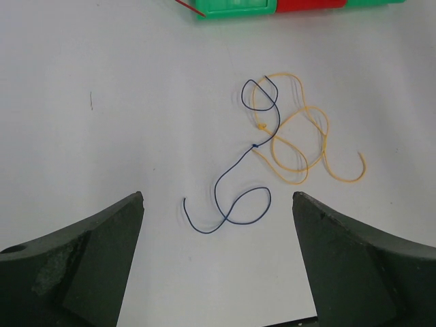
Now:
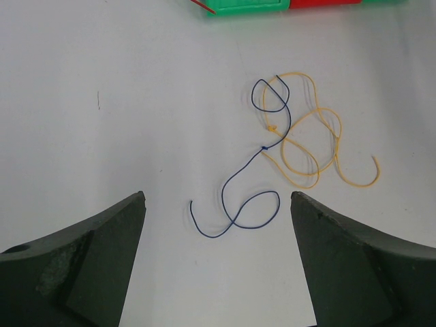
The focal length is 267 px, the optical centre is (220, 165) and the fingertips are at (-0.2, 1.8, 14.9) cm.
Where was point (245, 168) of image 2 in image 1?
[237, 165]
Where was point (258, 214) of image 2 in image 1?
[250, 210]
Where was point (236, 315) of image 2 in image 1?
[232, 309]
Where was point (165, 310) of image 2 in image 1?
[161, 307]
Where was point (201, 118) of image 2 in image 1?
[192, 118]
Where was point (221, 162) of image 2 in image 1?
[212, 160]
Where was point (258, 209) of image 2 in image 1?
[250, 205]
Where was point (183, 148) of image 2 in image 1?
[175, 147]
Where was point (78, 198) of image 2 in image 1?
[68, 200]
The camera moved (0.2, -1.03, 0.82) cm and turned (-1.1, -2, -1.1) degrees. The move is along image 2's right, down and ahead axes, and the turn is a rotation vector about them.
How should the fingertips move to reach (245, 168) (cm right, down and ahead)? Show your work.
Same point in image 1: (237, 165)
Lens distortion: small
Corrected for the turn = (237, 165) rotated by (1.1, 2, 1.1) degrees = (246, 160)
Parallax in y = 160 - 168 = -8 px, too small to triangulate
Depth ≈ 36.2 cm
Right of the camera = (x - centre x) × depth / focal length = (245 - 220) × 36.2 / 267 = 3.4 cm
Down from the camera = (y - centre y) × depth / focal length = (168 - 165) × 36.2 / 267 = 0.4 cm
From the fingertips = (right, down, depth) - fingertips = (3.4, 0.4, 36.2) - (-0.2, 1.8, 14.9) = (3.6, -1.4, 21.3) cm
Would closing now pinch that exact spot? no
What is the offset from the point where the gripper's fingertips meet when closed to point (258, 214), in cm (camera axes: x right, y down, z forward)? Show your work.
Same point in image 1: (250, 210)
Lens distortion: small
Corrected for the turn = (250, 210) rotated by (1.1, 2, 1.1) degrees = (259, 206)
Parallax in y = 206 - 214 = -8 px, too small to triangulate
Depth ≈ 35.5 cm
Right of the camera = (x - centre x) × depth / focal length = (258 - 220) × 35.5 / 267 = 5.1 cm
Down from the camera = (y - centre y) × depth / focal length = (214 - 165) × 35.5 / 267 = 6.5 cm
From the fingertips = (right, down, depth) - fingertips = (5.1, 6.5, 35.5) - (-0.2, 1.8, 14.9) = (5.3, 4.7, 20.6) cm
Would closing now pinch that exact spot? no
